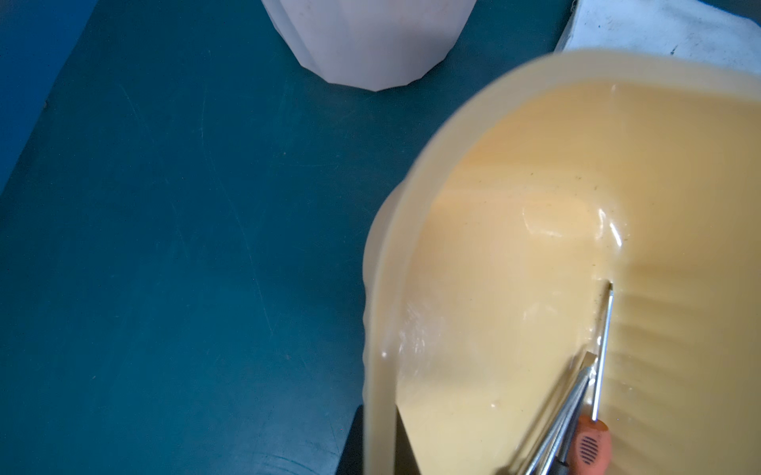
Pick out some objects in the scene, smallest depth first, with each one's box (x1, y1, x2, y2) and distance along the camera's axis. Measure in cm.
orange handle screwdriver: [568, 283, 614, 475], 13.9 cm
white plastic container: [262, 0, 475, 91], 14.9 cm

